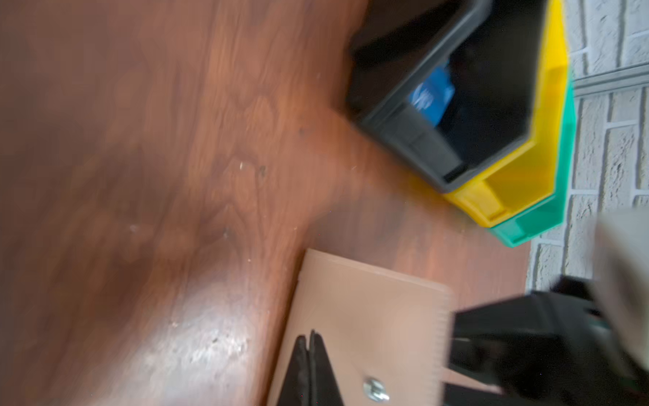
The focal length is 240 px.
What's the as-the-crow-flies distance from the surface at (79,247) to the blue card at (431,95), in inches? 8.9 inches
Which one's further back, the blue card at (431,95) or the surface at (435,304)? the blue card at (431,95)
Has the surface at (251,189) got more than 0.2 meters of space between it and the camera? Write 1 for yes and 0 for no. 0
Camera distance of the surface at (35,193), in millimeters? 76 millimeters
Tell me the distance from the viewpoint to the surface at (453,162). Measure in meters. 0.192 meters
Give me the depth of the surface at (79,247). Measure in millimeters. 84 millimeters
